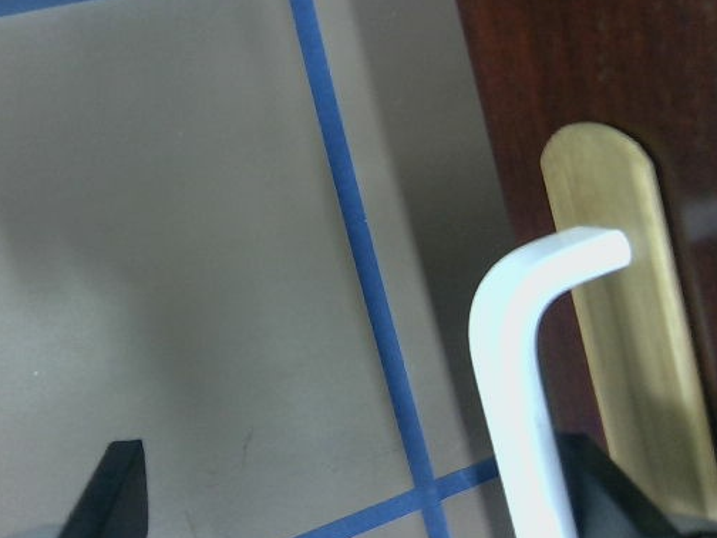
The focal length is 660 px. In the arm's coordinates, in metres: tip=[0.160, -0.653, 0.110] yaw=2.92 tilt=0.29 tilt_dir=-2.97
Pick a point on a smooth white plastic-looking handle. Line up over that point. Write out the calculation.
Smooth white plastic-looking handle: at (551, 265)
Spot straight below the gripper: (251, 356)
Offset right in the picture ~ 0.033 m
Offset up in the picture ~ 0.046 m
Picture right, in the arm's axes = (cos(yaw), sin(yaw)) = (cos(2.92), sin(2.92)) = (-0.976, 0.220)
Picture up, in the arm's axes = (-sin(yaw), cos(yaw)) = (-0.220, -0.976)
Move = offset right * picture right + offset up * picture up = 0.033 * (-0.976, 0.220) + 0.046 * (-0.220, -0.976) = (-0.042, -0.038) m
Target = tip + move = (0.160, -0.653) + (-0.042, -0.038) = (0.118, -0.691) m
Distance to move = sqrt((-0.042)**2 + (-0.038)**2) = 0.057 m
Already lined up (within 0.02 m)? 0.057 >= 0.02, so no
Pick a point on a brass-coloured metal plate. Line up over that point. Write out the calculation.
Brass-coloured metal plate: at (598, 172)
Spot straight below the gripper: (251, 356)
Offset right in the picture ~ 0.046 m
Offset up in the picture ~ 0.066 m
Picture right, in the arm's axes = (cos(yaw), sin(yaw)) = (cos(2.92), sin(2.92)) = (-0.976, 0.220)
Picture up, in the arm's axes = (-sin(yaw), cos(yaw)) = (-0.220, -0.976)
Move = offset right * picture right + offset up * picture up = 0.046 * (-0.976, 0.220) + 0.066 * (-0.220, -0.976) = (-0.059, -0.054) m
Target = tip + move = (0.160, -0.653) + (-0.059, -0.054) = (0.101, -0.707) m
Distance to move = sqrt((-0.059)**2 + (-0.054)**2) = 0.080 m
Already lined up (within 0.02 m)? 0.080 >= 0.02, so no
